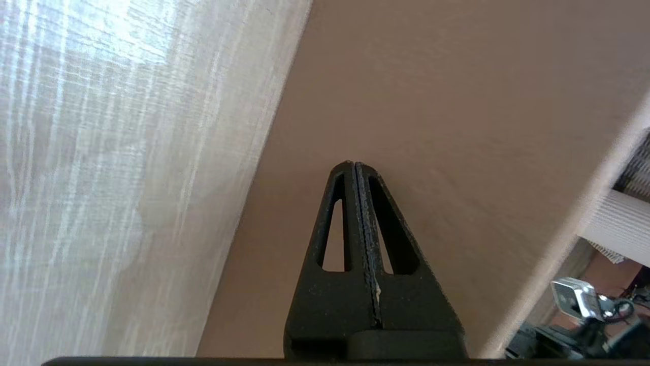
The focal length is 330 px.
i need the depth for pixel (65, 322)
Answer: That's 0.135 meters.
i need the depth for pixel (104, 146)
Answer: That's 0.117 meters.
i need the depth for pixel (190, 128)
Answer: That's 0.141 meters.
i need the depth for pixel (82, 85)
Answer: That's 0.104 meters.
